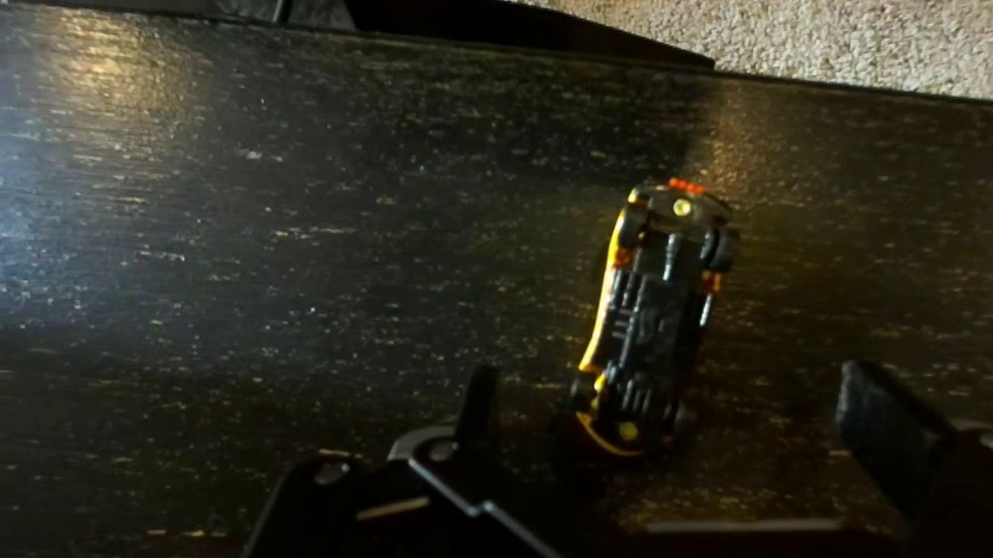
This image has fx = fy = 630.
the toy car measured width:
1 inch
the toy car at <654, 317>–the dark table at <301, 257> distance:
4 inches
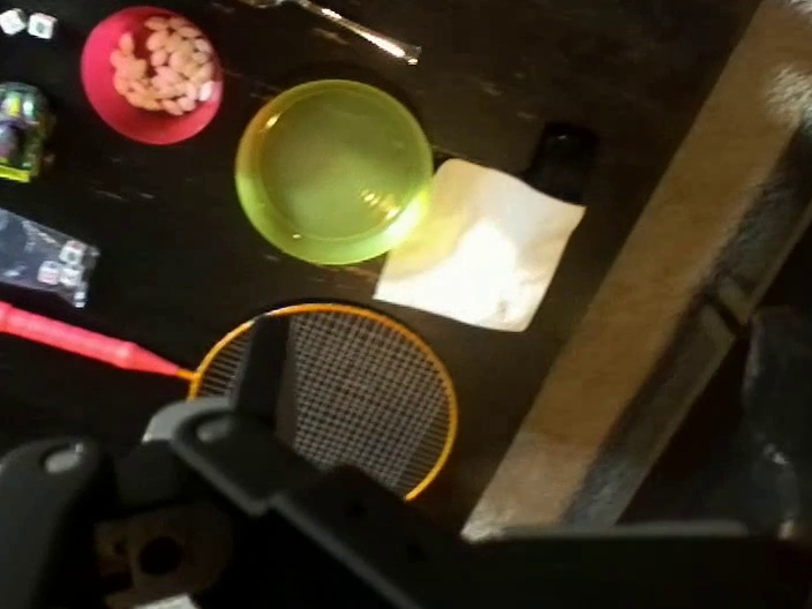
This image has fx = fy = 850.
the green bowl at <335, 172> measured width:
8 inches
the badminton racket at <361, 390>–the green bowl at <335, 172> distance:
10 inches
